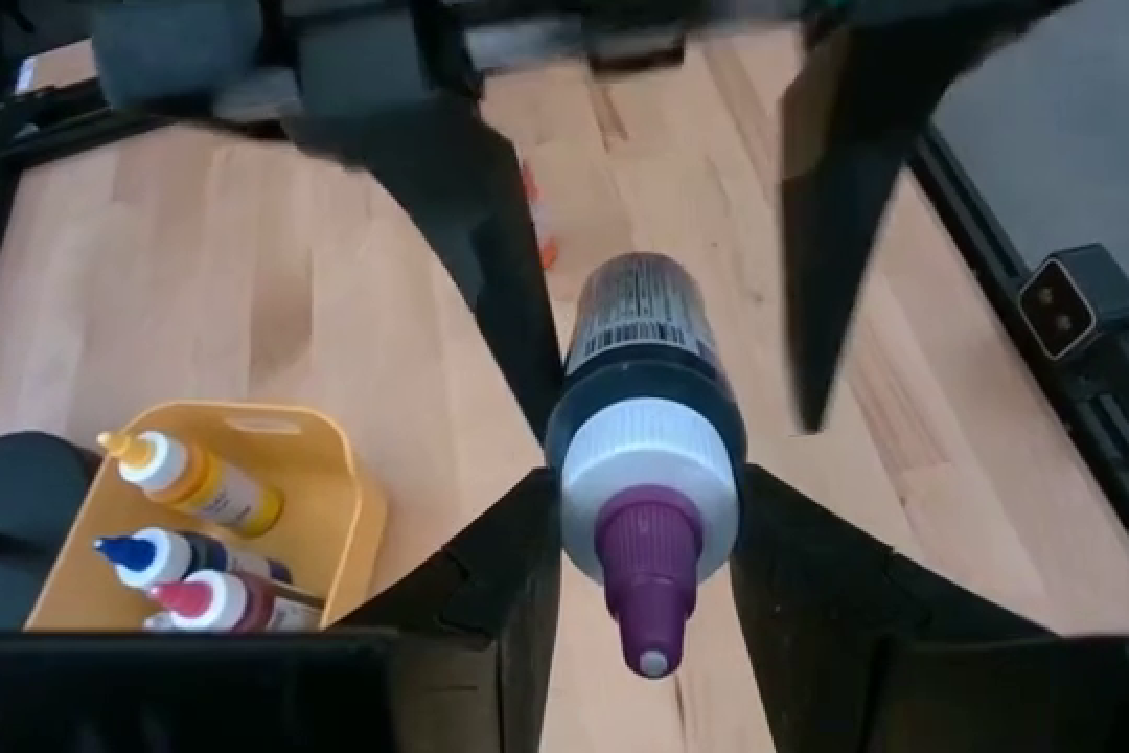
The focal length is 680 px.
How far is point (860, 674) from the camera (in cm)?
6.4
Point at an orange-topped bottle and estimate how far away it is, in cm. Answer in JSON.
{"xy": [185, 477], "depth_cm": 34.7}
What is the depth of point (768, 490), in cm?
9.6
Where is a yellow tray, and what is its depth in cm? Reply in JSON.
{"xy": [281, 442], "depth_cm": 38.9}
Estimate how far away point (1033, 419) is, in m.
0.360
